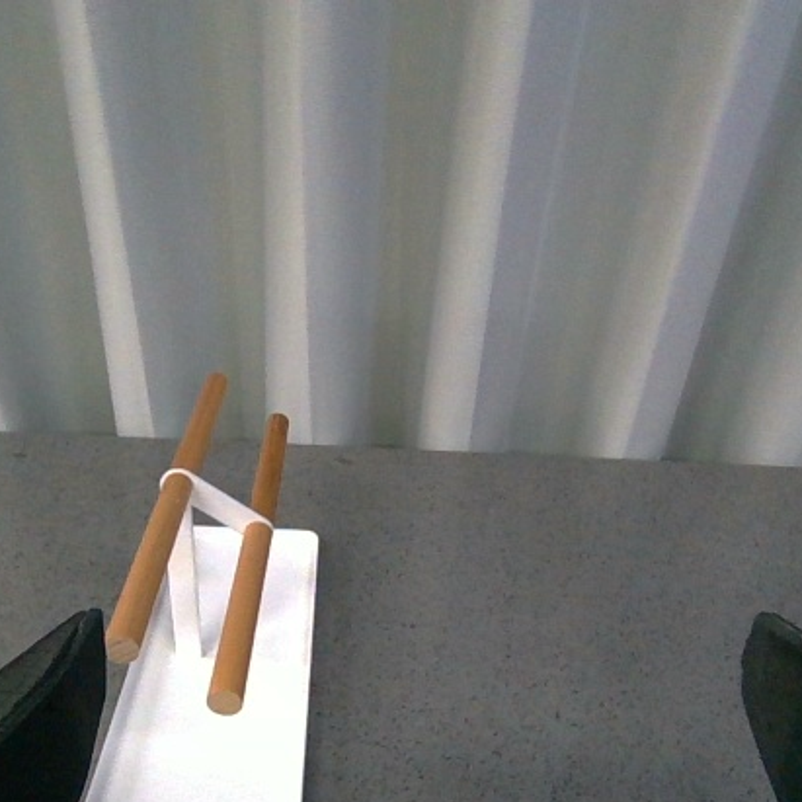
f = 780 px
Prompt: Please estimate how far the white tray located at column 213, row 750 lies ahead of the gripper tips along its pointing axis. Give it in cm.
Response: 21.7cm.

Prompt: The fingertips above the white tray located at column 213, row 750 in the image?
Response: Yes.

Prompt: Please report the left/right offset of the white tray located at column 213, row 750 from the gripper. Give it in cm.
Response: 8.1cm left.

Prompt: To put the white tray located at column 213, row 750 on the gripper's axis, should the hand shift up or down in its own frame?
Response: Down.

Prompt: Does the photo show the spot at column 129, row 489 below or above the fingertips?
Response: Above.

